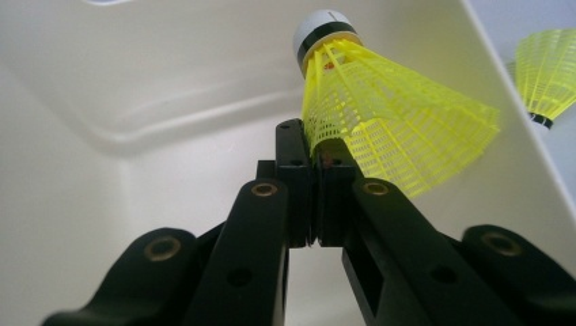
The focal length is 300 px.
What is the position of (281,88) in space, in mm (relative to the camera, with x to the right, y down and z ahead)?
(-5, -59, 232)

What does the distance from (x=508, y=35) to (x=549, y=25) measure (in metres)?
0.04

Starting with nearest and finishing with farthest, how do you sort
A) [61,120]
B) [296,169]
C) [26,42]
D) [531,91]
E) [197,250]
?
[197,250]
[296,169]
[26,42]
[61,120]
[531,91]

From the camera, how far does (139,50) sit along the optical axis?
180mm

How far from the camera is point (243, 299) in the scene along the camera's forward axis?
4.9 cm

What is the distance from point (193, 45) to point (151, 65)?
1.26 inches

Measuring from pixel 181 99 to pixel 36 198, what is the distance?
0.397 feet

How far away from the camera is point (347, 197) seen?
8.6cm

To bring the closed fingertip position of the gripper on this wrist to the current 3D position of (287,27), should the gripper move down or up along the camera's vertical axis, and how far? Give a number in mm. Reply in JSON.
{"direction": "up", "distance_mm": 87}

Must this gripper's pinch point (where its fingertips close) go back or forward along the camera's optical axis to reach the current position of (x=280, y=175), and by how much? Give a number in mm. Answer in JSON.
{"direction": "back", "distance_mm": 19}

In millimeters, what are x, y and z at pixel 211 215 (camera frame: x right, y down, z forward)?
(-55, 37, 210)

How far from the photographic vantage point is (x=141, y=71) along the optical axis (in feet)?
0.65

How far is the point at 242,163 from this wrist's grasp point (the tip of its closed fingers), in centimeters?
11.8

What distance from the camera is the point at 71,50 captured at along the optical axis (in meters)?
0.16

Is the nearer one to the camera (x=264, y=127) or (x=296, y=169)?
(x=296, y=169)

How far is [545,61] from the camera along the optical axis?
211mm

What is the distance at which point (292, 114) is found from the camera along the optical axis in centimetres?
23.0

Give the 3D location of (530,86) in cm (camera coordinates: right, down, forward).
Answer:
(18.2, -5.8, 22.0)

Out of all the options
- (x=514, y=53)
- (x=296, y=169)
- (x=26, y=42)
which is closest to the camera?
(x=296, y=169)

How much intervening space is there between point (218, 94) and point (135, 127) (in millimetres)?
66

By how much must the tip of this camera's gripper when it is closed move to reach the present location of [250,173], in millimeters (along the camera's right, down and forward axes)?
(-32, 12, 110)

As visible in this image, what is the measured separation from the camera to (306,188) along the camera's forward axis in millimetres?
88

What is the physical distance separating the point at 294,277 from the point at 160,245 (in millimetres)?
159

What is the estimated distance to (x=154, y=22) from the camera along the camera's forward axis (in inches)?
6.49

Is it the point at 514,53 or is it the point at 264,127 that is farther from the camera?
the point at 514,53

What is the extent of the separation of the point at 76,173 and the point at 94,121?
1.53 inches
